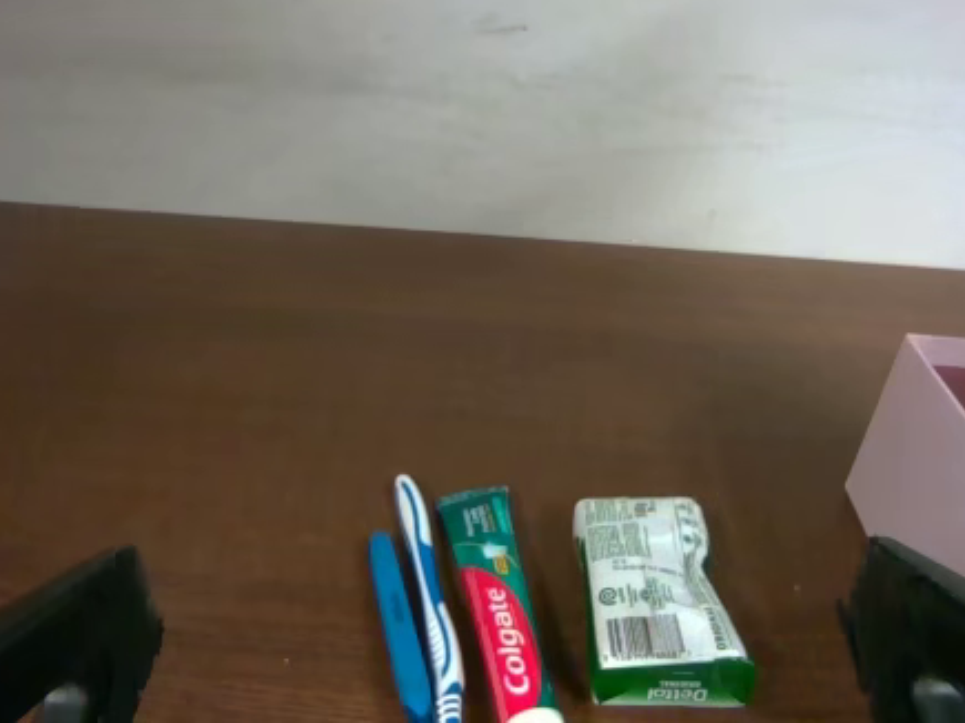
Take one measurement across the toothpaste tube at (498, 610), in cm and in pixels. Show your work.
Actual span: about 2.2 cm
Opposite edges: (473, 616), (529, 603)
Apparent span = sqrt((529 - 473)^2 + (616 - 603)^2) = 57 px
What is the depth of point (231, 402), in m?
0.407
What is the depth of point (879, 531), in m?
0.329
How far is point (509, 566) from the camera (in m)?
0.292
